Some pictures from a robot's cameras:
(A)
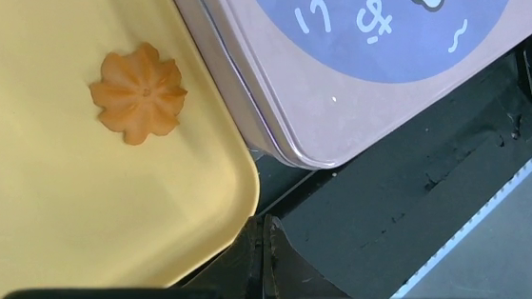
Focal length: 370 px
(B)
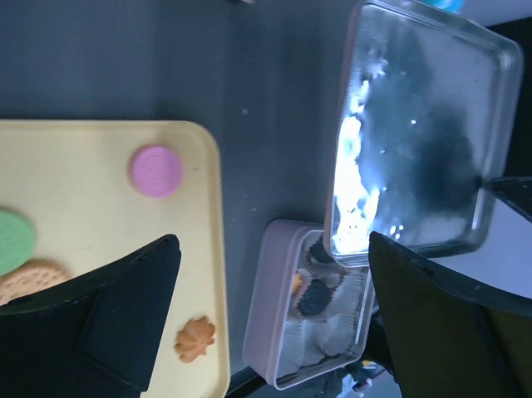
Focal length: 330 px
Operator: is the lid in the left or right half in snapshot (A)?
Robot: right
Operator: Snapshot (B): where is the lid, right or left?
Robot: right
